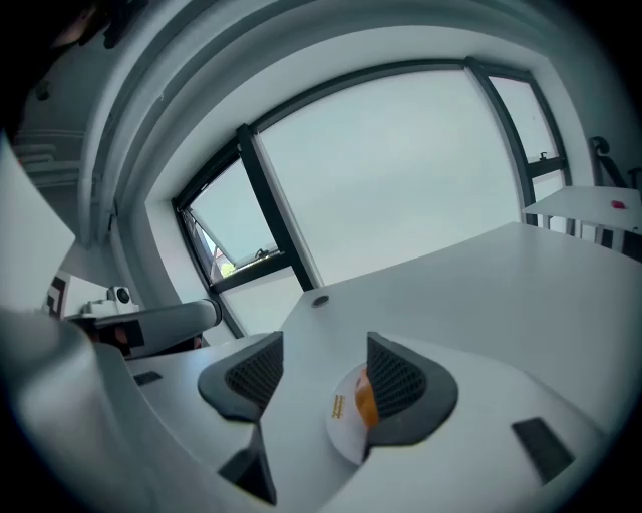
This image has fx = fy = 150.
Out of the spot at pixel <443, 320> and the spot at pixel <299, 154>, which one is the farther away? The spot at pixel <299, 154>.
Out of the spot at pixel <273, 165> and the spot at pixel <232, 257>, which one is the farther away? The spot at pixel <232, 257>.
The spot at pixel <321, 223> closer than 140 cm to the lens? Yes.
